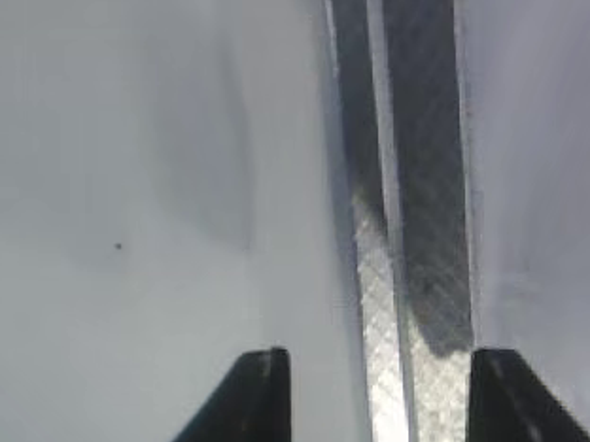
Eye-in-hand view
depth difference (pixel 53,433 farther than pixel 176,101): 2.3 centimetres
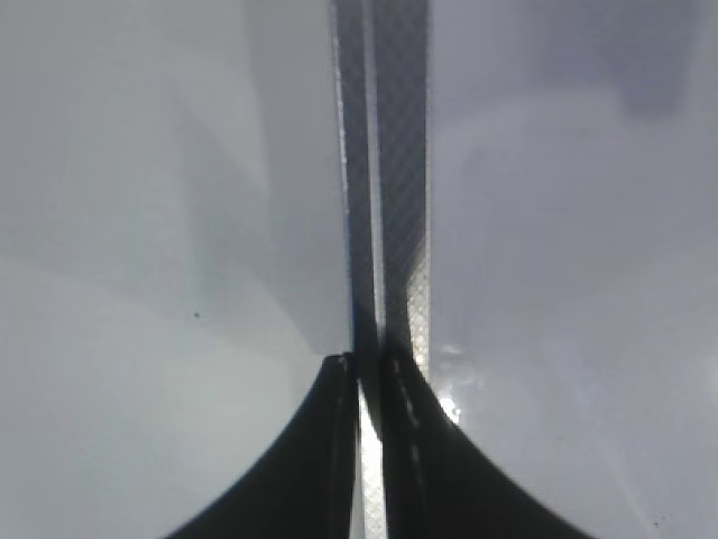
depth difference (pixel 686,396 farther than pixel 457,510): 6.2 centimetres
